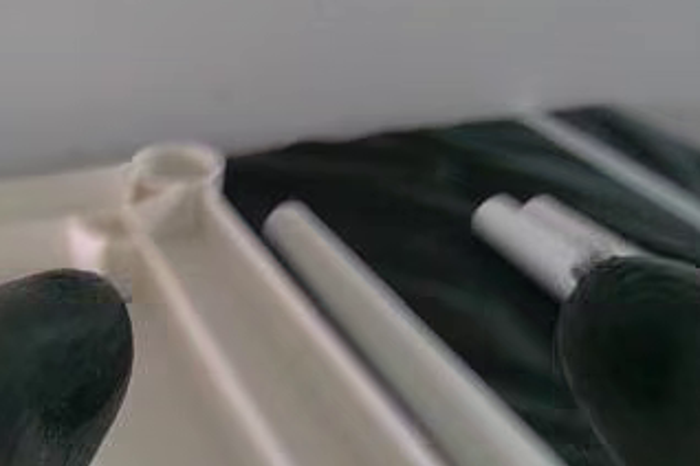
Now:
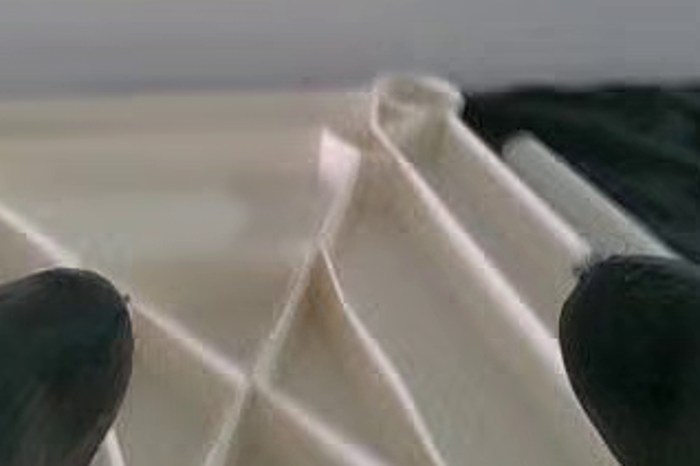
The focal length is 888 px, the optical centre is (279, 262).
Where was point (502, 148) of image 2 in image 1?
[265, 221]
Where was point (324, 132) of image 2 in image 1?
[71, 224]
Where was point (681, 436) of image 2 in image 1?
on the gripper
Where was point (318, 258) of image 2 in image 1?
hidden
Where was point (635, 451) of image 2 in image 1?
on the gripper
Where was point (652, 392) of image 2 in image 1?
on the gripper
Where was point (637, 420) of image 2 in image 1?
on the gripper
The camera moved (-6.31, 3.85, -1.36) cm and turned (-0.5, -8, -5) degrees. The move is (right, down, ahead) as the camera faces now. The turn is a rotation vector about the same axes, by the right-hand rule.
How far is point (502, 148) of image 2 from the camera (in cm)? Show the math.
Same point in image 1: (265, 221)
Lens distortion: small
Without the rotation = (265, 221) rotated by (0.5, 8, 5) degrees = (393, 217)
Shift in x = 393 − 502 = -109 px
Pixels from centre = 393 − 279 = 114 px
Depth = (focal length × move right − pixels from centre × move ahead) ÷ shift = (888 × (-6.31) − 114 × (-1.36)) ÷ (-109) = (-5603.28 − (-155.04)) ÷ (-109) = -5448.24 ÷ (-109) = 50.0 cm
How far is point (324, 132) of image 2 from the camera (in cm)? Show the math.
Same point in image 1: (71, 224)
Lens distortion: small
Without the rotation = (71, 224) rotated by (0.5, 8, 5) degrees = (203, 205)
Shift in x = 203 − 324 = -121 px
Pixels from centre = 203 − 279 = -76 px
Depth = (focal length × move right − pixels from centre × move ahead) ÷ shift = (888 × (-6.31) − (-76) × (-1.36)) ÷ (-121) = (-5603.28 − 103.36) ÷ (-121) = -5706.64 ÷ (-121) = 47.2 cm
